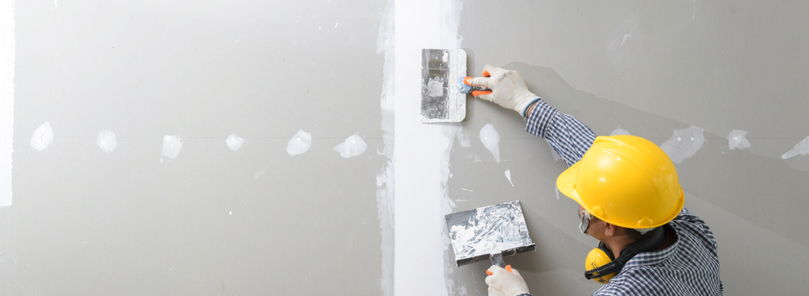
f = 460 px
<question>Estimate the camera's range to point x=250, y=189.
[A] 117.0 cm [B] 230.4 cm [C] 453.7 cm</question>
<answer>A</answer>
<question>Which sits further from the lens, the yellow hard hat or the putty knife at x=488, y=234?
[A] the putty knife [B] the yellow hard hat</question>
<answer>A</answer>
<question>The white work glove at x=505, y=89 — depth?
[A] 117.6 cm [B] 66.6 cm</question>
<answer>A</answer>
